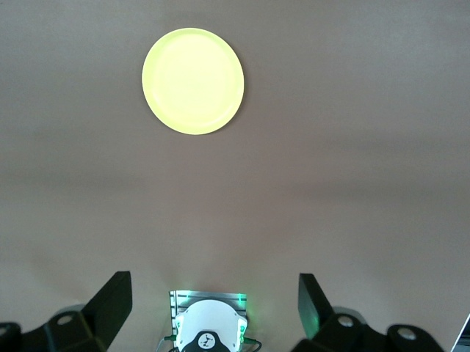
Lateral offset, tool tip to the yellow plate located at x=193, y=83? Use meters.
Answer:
For the yellow plate located at x=193, y=83: 0.066 meters to the left.
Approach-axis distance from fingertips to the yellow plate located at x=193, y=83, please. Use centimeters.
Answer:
Approx. 38.8 centimeters.
